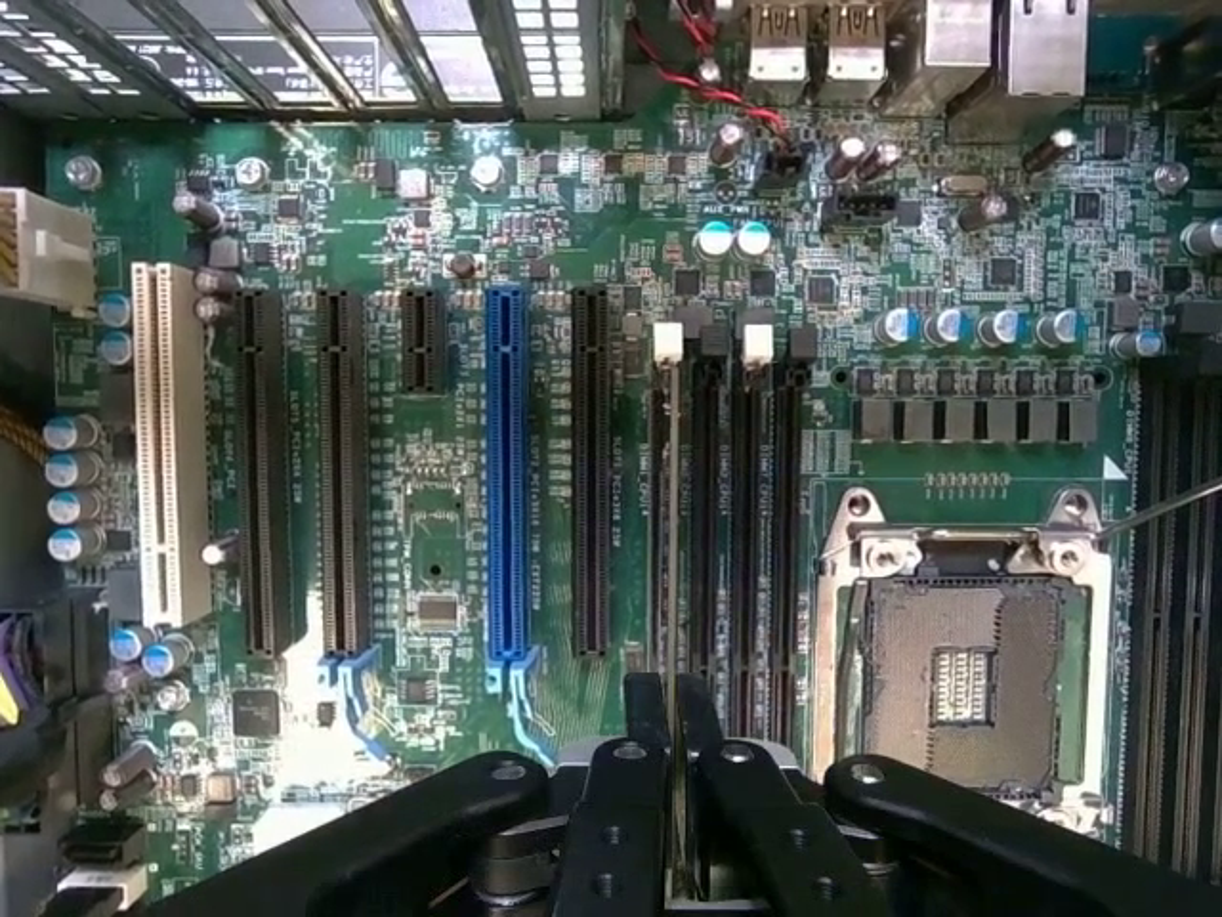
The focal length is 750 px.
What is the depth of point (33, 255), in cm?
16.5
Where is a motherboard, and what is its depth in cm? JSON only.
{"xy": [489, 419], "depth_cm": 18.2}
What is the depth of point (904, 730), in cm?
19.2
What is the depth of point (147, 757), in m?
0.19
